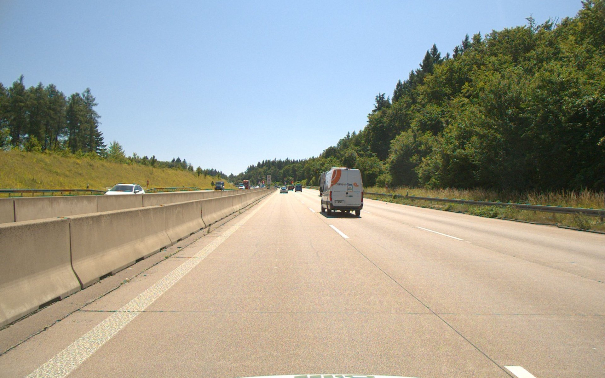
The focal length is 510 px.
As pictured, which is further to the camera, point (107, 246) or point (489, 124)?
point (489, 124)

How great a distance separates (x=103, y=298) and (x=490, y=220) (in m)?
23.6

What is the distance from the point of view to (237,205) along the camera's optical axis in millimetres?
34107

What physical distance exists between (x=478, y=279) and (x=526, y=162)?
27212 millimetres

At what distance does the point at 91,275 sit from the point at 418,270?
6028 millimetres

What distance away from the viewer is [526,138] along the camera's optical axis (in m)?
34.5

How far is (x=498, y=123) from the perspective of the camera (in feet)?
116

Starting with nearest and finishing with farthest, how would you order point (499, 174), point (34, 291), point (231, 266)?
point (34, 291) → point (231, 266) → point (499, 174)

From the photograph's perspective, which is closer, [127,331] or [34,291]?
[127,331]

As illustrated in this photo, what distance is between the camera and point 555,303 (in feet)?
24.0

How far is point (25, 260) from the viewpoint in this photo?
6.05 meters

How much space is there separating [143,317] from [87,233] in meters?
2.43

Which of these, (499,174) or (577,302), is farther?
(499,174)

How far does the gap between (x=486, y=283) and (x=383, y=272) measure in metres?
1.98

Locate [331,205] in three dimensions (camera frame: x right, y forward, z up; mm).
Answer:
(1332, 27940, -1009)

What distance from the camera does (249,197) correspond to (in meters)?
47.6

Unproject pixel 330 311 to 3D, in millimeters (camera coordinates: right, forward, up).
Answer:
(300, 6639, -1560)

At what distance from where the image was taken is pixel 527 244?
1551 cm

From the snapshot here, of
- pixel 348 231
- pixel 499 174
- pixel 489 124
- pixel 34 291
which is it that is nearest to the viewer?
pixel 34 291

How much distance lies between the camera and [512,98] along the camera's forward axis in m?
34.6

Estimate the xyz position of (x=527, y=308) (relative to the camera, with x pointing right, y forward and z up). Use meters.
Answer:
(3.05, 7.04, -1.61)

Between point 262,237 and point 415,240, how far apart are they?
497cm

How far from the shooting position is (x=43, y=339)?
530cm
